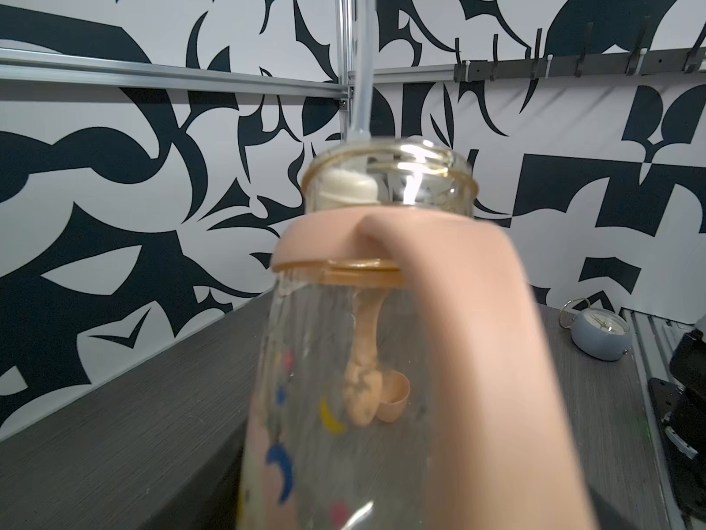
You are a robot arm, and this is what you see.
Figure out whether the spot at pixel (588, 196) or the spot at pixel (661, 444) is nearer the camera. The spot at pixel (661, 444)
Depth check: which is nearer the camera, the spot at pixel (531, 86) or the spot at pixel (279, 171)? The spot at pixel (531, 86)
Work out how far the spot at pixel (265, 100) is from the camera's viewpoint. About 0.639 m
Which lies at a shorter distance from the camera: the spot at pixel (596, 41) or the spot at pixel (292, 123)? The spot at pixel (596, 41)
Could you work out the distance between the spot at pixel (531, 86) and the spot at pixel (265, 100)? About 0.558 m
